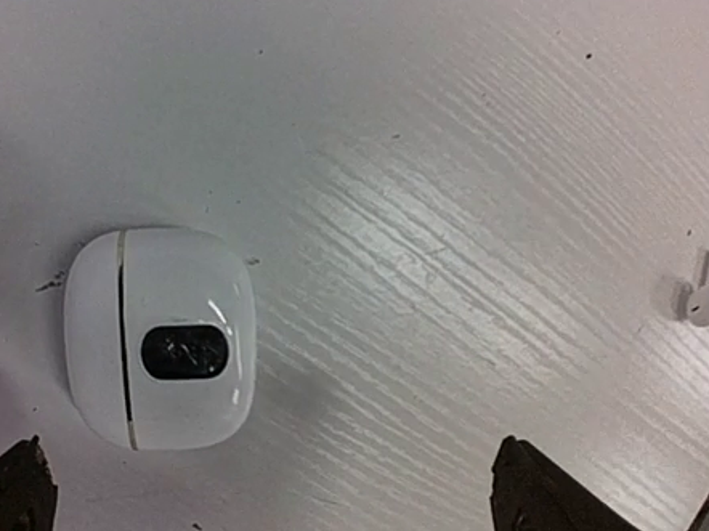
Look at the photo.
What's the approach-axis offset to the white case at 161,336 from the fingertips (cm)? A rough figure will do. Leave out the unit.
3
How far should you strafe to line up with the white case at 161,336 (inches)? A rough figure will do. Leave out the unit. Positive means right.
-1
